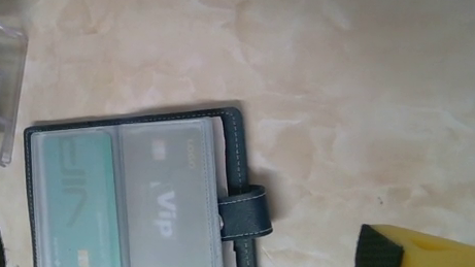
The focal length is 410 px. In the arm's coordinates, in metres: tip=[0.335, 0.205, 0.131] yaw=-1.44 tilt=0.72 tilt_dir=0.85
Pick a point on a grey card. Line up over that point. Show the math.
Grey card: pixel (176, 265)
Going straight down, the gripper lands at: (302, 179)
Gap right in the picture ~ -0.063 m
Gap up in the picture ~ -0.048 m
Picture right, in the arm's axes = (cos(yaw), sin(yaw)) = (cos(-1.44), sin(-1.44)) = (0.130, -0.991)
Picture up, in the arm's axes = (-sin(yaw), cos(yaw)) = (0.991, 0.130)
Move = gap right * picture right + gap up * picture up = -0.063 * (0.130, -0.991) + (-0.048) * (0.991, 0.130) = (-0.056, 0.056) m
New position = tip + move = (0.335, 0.205) + (-0.056, 0.056) = (0.279, 0.261) m
Distance to move = sqrt((-0.056)**2 + 0.056**2) = 0.079 m
Already lined up (within 0.02 m)? 0.079 >= 0.02, so no
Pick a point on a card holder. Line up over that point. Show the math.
Card holder: pixel (147, 210)
Going straight down, the gripper lands at: (302, 179)
Gap right in the picture ~ -0.082 m
Gap up in the picture ~ -0.022 m
Picture right, in the arm's axes = (cos(yaw), sin(yaw)) = (cos(-1.44), sin(-1.44)) = (0.130, -0.991)
Picture up, in the arm's axes = (-sin(yaw), cos(yaw)) = (0.991, 0.130)
Move = gap right * picture right + gap up * picture up = -0.082 * (0.130, -0.991) + (-0.022) * (0.991, 0.130) = (-0.032, 0.078) m
New position = tip + move = (0.335, 0.205) + (-0.032, 0.078) = (0.303, 0.283) m
Distance to move = sqrt((-0.032)**2 + 0.078**2) = 0.084 m
Already lined up (within 0.02 m)? 0.084 >= 0.02, so no
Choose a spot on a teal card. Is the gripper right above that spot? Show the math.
Teal card: pixel (80, 239)
Going straight down, the gripper lands at: (302, 179)
Gap right in the picture ~ -0.131 m
Gap up in the picture ~ -0.044 m
Picture right, in the arm's axes = (cos(yaw), sin(yaw)) = (cos(-1.44), sin(-1.44)) = (0.130, -0.991)
Picture up, in the arm's axes = (-sin(yaw), cos(yaw)) = (0.991, 0.130)
Move = gap right * picture right + gap up * picture up = -0.131 * (0.130, -0.991) + (-0.044) * (0.991, 0.130) = (-0.061, 0.124) m
New position = tip + move = (0.335, 0.205) + (-0.061, 0.124) = (0.274, 0.329) m
Distance to move = sqrt((-0.061)**2 + 0.124**2) = 0.138 m
Lined up (within 0.02 m)? 0.138 >= 0.02, so no
